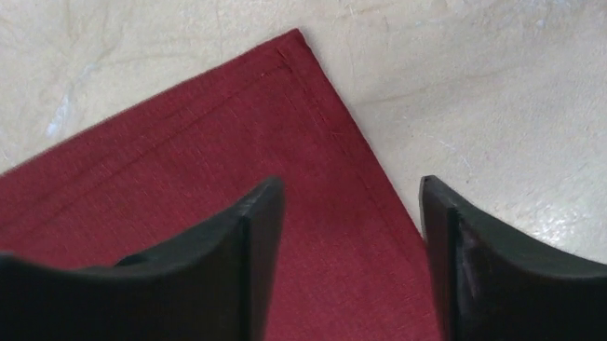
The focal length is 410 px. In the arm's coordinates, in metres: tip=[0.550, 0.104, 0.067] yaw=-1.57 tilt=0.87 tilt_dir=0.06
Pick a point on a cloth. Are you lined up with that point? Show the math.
Cloth: pixel (253, 121)
Spot straight below the gripper: (359, 170)
Offset right in the picture ≈ -0.053 m
Offset up in the picture ≈ 0.024 m
Picture right, in the arm's axes = (cos(yaw), sin(yaw)) = (cos(-1.57), sin(-1.57)) = (0.001, -1.000)
Picture up, in the arm's axes = (-sin(yaw), cos(yaw)) = (1.000, 0.001)
Move = offset right × picture right + offset up × picture up = -0.053 × (0.001, -1.000) + 0.024 × (1.000, 0.001) = (0.024, 0.053) m
Goal = tip + move = (0.550, 0.104) + (0.024, 0.053) = (0.574, 0.157) m
Length of the move = √(0.024² + 0.053²) = 0.058 m
Lined up (within 0.02 m)? 0.058 ≥ 0.02, so no
